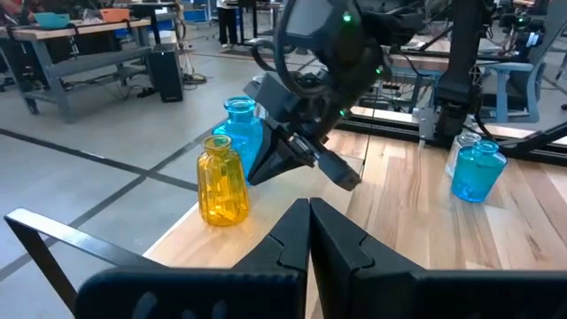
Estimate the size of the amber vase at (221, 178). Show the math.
True size ~ 11.8 cm
Edge pixels: (218, 134), (226, 225)
Apparent size = sqrt((226 - 218)**2 + (225 - 134)**2) = 91 px
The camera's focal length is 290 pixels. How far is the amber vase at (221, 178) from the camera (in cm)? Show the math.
Distance from the camera = focal length * true size / apparent size = 290 * 11.8 / 91 = 37.6 cm
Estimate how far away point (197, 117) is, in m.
2.964
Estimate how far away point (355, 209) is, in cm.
47.4
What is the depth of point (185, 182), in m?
1.982
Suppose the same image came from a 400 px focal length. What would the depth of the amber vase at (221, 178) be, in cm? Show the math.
Distance from the camera = focal length * true size / apparent size = 400 * 11.8 / 91 = 51.9 cm
